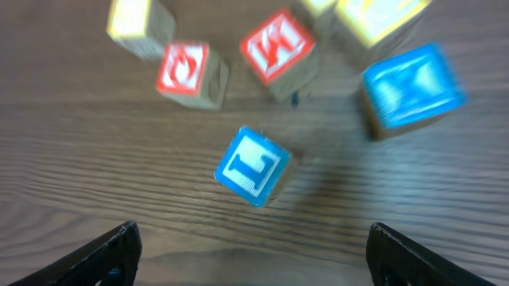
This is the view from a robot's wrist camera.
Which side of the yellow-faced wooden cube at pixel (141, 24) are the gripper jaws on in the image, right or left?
right

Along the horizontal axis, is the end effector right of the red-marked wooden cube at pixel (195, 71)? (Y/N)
Y

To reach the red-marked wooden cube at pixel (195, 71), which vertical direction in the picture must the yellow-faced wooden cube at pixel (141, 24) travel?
down

